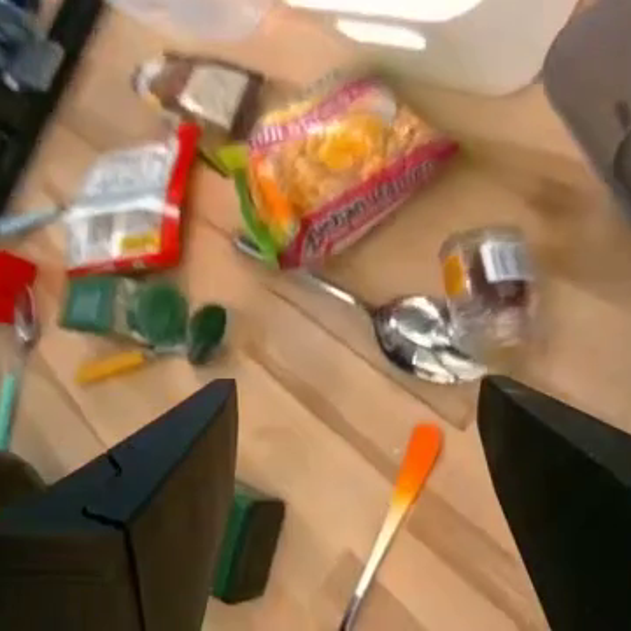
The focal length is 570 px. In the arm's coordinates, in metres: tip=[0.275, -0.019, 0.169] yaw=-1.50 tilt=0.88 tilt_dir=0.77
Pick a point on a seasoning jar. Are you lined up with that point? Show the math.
Seasoning jar: pixel (484, 255)
Spot straight below the gripper: (596, 441)
Gap right in the picture: about -0.028 m
Gap up in the picture: about 0.080 m
Picture right, in the arm's axes = (cos(yaw), sin(yaw)) = (cos(-1.50), sin(-1.50)) = (0.071, -0.997)
Picture up, in the arm's axes = (-sin(yaw), cos(yaw)) = (0.997, 0.071)
Move = gap right * picture right + gap up * picture up = -0.028 * (0.071, -0.997) + 0.080 * (0.997, 0.071) = (0.078, 0.034) m
Goal = tip + move = (0.275, -0.019) + (0.078, 0.034) = (0.353, 0.015) m
Length of the move = sqrt(0.078^2 + 0.034^2) = 0.085 m
Lined up (within 0.02 m)? 0.085 >= 0.02, so no
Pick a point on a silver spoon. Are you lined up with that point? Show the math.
Silver spoon: pixel (411, 321)
Spot straight below the gripper: (596, 441)
Gap right in the picture: about -0.083 m
Gap up in the picture: about 0.065 m
Picture right, in the arm's axes = (cos(yaw), sin(yaw)) = (cos(-1.50), sin(-1.50)) = (0.071, -0.997)
Picture up, in the arm's axes = (-sin(yaw), cos(yaw)) = (0.997, 0.071)
Move = gap right * picture right + gap up * picture up = -0.083 * (0.071, -0.997) + 0.065 * (0.997, 0.071) = (0.059, 0.087) m
Goal = tip + move = (0.275, -0.019) + (0.059, 0.087) = (0.334, 0.068) m
Length of the move = sqrt(0.059^2 + 0.087^2) = 0.105 m
Lined up (within 0.02 m)? 0.105 >= 0.02, so no
